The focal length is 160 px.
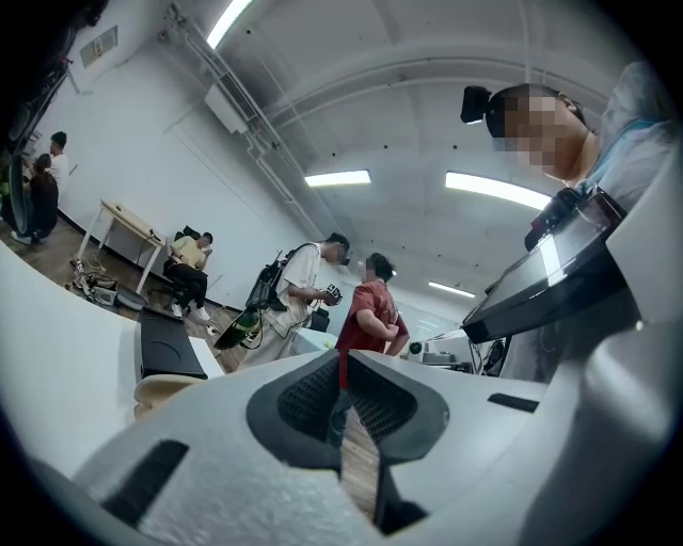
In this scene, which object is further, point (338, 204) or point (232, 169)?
point (338, 204)

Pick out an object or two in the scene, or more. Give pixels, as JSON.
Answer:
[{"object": "case", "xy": [167, 347]}]

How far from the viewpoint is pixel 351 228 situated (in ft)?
15.92

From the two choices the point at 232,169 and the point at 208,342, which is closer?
the point at 208,342

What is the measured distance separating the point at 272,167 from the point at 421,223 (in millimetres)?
3362

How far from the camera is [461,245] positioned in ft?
10.47

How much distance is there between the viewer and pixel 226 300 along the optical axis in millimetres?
3030

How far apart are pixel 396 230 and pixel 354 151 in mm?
2171

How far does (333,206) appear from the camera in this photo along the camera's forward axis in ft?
13.86

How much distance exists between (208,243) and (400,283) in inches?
217.08

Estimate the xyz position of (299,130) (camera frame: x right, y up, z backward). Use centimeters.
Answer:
(-79.3, 260.3, -235.6)

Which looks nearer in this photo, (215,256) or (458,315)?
(215,256)

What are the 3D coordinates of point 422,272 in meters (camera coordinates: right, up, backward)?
(2.735, -0.024, -5.225)

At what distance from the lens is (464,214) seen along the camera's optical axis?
247.3 centimetres

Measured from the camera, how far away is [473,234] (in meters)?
2.72

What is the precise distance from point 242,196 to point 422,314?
5.84 m

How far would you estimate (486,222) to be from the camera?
2.31m

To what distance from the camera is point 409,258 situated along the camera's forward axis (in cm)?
481.6
